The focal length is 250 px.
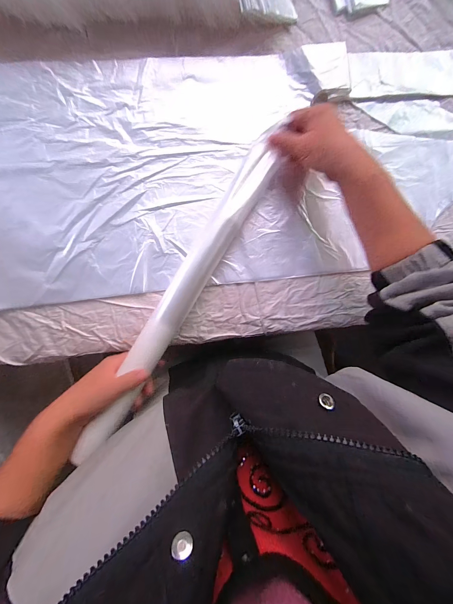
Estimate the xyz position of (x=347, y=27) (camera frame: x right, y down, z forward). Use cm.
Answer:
(17.3, -39.4, 35.7)

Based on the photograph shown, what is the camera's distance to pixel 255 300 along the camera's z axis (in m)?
0.361

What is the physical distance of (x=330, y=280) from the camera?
0.368 metres

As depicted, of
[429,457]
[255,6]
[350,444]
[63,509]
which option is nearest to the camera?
[350,444]

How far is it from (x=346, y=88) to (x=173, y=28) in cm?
24.9

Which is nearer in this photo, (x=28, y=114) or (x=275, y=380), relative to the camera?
(x=275, y=380)

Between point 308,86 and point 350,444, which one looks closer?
point 350,444

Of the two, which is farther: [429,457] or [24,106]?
[24,106]

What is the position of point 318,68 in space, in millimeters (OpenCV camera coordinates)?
(126, -318, 340)

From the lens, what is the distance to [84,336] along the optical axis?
345mm

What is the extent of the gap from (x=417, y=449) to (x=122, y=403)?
0.302 meters

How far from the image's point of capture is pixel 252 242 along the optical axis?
0.356 meters

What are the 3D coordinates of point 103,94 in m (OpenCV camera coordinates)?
(-0.161, -0.272, 0.327)

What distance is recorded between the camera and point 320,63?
339 mm

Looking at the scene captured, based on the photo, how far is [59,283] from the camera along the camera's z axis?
332 millimetres

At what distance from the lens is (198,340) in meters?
0.363

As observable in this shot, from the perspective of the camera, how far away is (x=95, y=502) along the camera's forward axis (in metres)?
0.184

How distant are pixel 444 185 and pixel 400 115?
122 mm

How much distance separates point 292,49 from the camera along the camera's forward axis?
341mm

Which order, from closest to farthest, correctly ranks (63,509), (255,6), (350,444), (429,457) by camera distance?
(350,444), (429,457), (63,509), (255,6)

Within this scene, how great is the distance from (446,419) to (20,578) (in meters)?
0.292

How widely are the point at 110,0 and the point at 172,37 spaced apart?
78mm

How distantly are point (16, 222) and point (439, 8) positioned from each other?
0.672m
